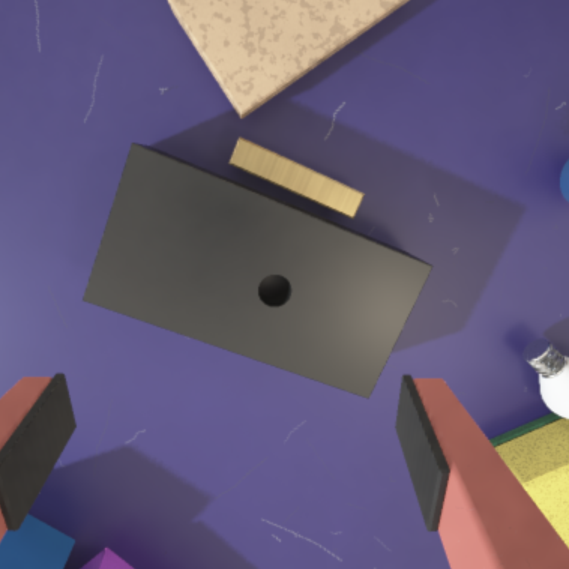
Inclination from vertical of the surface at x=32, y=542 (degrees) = 0
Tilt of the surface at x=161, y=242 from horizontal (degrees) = 0
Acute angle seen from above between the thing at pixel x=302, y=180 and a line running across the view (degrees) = 24
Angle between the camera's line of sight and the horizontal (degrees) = 75
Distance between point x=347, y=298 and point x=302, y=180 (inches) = 2
